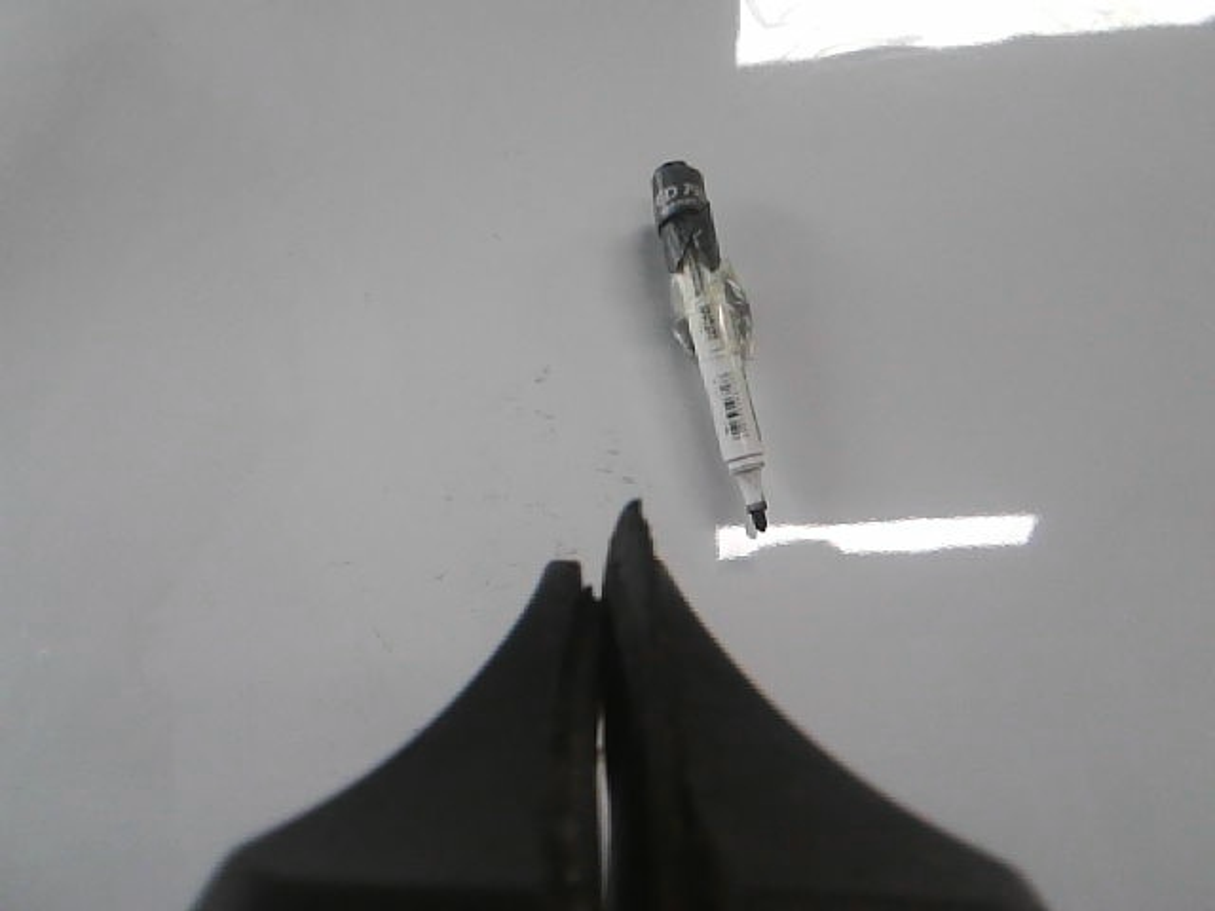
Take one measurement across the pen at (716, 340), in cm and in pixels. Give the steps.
True size ≈ 12.8 cm
Edges: (684, 161), (746, 508)
Size in the image = √((746 - 684)² + (508 - 161)²) = 352 px
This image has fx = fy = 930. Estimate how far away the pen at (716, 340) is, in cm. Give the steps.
Distance = focal length × true size / size in the image = 930 × 12.8 / 352 = 33.8 cm
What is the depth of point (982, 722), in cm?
32.2
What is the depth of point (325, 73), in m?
0.385
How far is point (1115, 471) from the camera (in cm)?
33.7
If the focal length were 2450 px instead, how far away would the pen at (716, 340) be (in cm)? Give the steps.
Distance = focal length × true size / size in the image = 2450 × 12.8 / 352 = 89.1 cm
